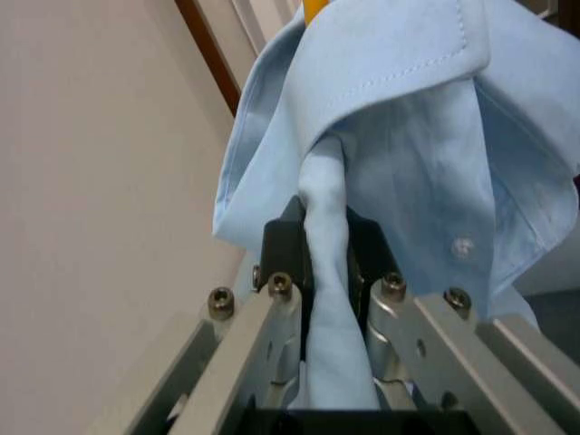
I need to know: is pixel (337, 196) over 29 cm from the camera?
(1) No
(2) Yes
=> (1) No
